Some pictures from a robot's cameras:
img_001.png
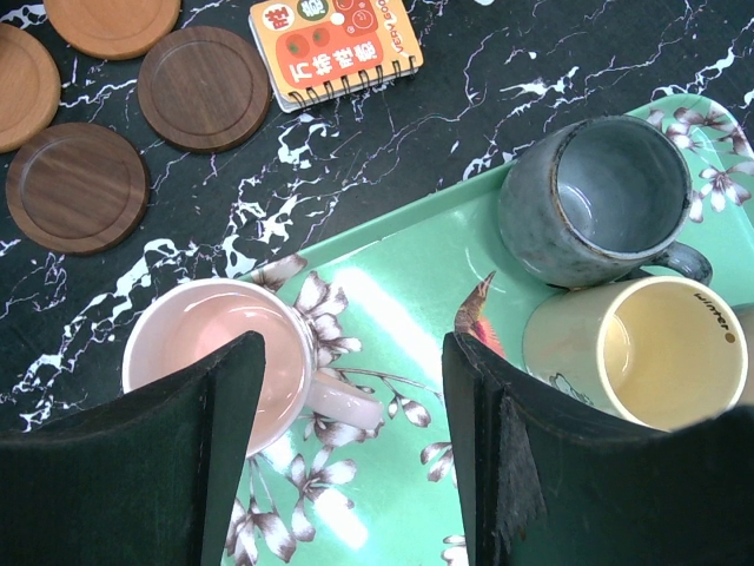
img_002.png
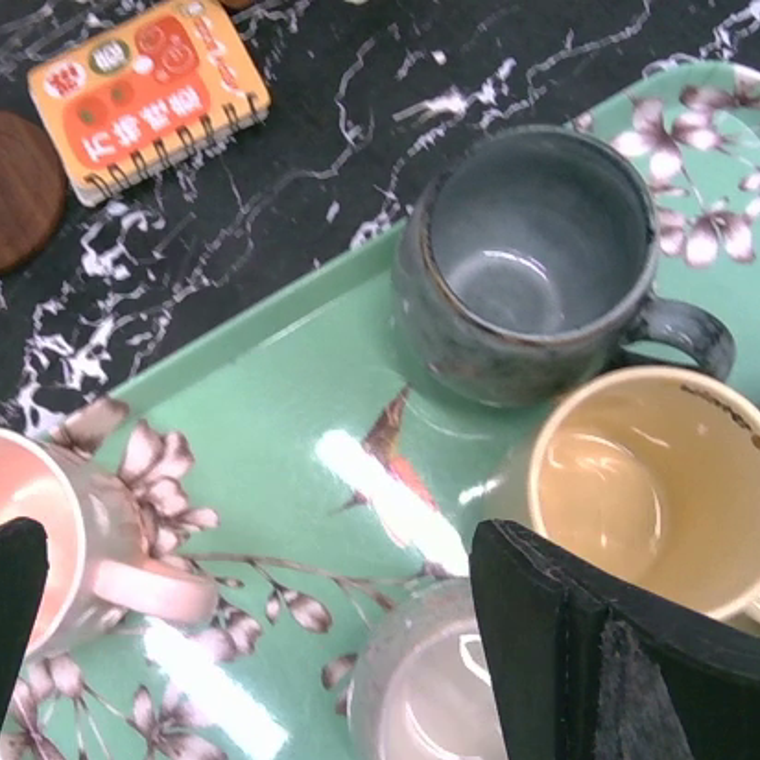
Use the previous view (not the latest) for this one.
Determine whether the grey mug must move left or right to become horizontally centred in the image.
left
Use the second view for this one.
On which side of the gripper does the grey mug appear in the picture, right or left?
right
